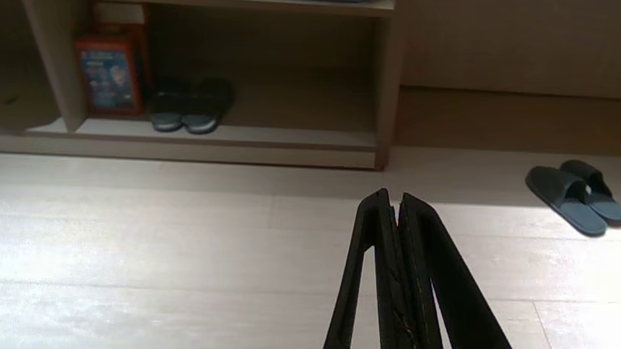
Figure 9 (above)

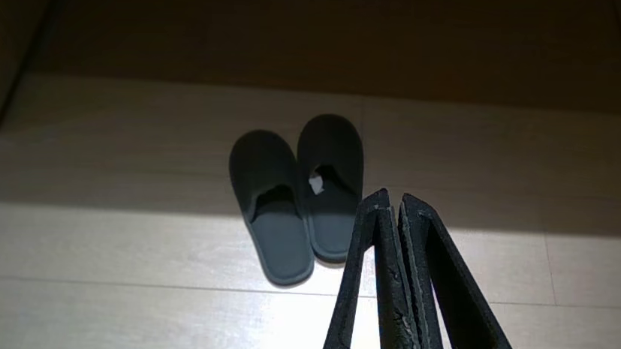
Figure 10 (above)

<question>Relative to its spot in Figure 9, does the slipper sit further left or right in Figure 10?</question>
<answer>Left.</answer>
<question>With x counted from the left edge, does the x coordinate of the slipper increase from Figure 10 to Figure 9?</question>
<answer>Yes.</answer>
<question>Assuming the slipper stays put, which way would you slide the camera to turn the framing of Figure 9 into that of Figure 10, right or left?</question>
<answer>Right.</answer>
